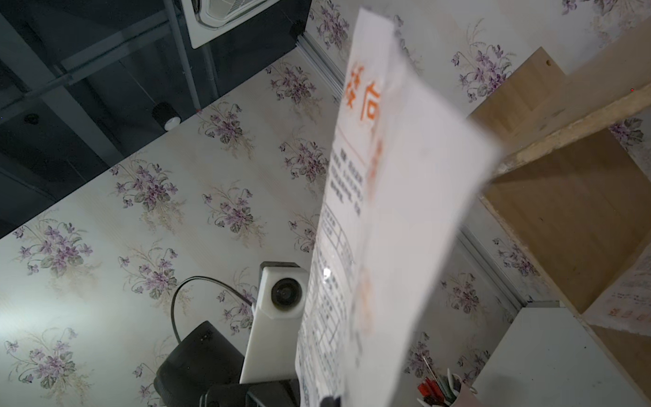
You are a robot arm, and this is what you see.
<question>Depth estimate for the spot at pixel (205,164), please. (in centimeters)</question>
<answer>79.9cm from the camera.</answer>
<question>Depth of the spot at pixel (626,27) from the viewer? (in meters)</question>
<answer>The camera is 0.442m from the spot at pixel (626,27).</answer>
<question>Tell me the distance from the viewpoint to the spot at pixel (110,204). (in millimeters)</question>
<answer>That's 720mm.</answer>
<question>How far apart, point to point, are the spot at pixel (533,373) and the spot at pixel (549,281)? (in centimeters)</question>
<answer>Straight line: 38.4cm.</answer>
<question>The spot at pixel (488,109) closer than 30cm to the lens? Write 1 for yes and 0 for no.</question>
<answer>0</answer>
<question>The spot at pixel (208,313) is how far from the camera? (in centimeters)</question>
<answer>Close to 71.3cm.</answer>
